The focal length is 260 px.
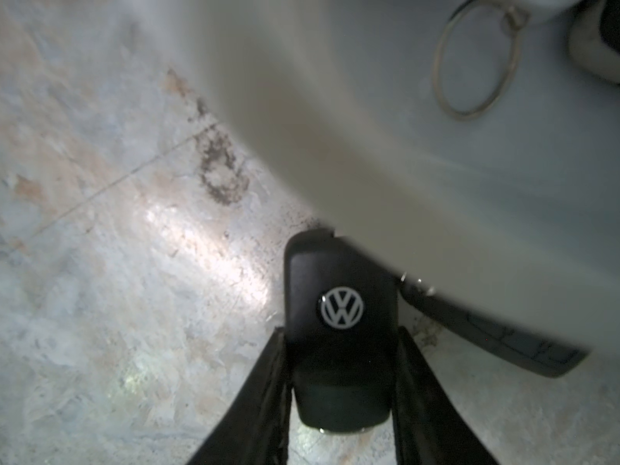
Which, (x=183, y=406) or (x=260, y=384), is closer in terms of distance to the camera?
(x=260, y=384)

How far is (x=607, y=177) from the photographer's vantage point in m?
0.08

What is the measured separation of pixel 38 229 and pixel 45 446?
77 mm

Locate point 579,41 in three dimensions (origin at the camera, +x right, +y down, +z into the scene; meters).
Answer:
(0.077, -0.051, 0.068)

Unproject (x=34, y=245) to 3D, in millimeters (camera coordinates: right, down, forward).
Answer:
(-92, 4, 97)

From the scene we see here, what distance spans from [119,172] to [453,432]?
0.12 meters

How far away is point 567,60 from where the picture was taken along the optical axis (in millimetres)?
74

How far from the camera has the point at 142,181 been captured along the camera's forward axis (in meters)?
0.09

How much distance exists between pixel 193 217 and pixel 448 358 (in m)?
0.10

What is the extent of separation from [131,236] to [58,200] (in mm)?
25

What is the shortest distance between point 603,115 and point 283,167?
104 mm

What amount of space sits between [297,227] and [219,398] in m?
0.07

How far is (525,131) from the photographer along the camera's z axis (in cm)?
7.8

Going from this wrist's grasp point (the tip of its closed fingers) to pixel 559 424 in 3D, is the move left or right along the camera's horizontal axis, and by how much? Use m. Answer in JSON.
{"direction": "right", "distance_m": 0.090}

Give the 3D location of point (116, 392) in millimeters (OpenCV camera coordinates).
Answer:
(-71, 55, 103)

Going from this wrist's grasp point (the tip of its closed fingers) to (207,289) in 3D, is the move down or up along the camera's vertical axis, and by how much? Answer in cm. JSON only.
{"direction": "up", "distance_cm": 3.1}

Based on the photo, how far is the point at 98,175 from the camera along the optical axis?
92 millimetres

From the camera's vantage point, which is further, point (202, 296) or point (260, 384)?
point (202, 296)

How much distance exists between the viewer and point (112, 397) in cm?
10.4

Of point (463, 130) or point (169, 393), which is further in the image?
point (169, 393)

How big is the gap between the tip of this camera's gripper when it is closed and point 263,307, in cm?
3.6

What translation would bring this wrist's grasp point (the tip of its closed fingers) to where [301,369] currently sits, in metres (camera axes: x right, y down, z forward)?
(-0.012, -0.011, -0.014)

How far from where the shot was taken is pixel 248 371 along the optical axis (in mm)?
99

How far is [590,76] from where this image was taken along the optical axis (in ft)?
0.24

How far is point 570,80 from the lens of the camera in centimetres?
7.4
